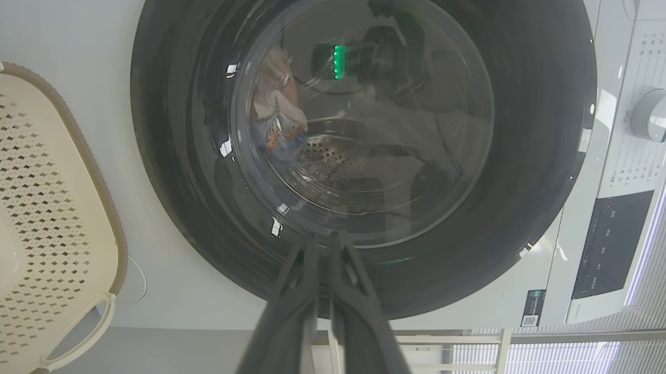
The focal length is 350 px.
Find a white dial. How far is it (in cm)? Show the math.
Location: (657, 116)
Opposite edges: (649, 139), (665, 89)
Size in pixels = √((665 − 649)² + (139 − 89)²) = 52 px
Actual size ≈ 6.4 cm
Depth = focal length × actual size ÷ size in pixels = 350 × 6.4 ÷ 52 = 43.1 cm
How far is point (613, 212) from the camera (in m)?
0.478
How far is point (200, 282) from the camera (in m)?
0.508
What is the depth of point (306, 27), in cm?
40.4
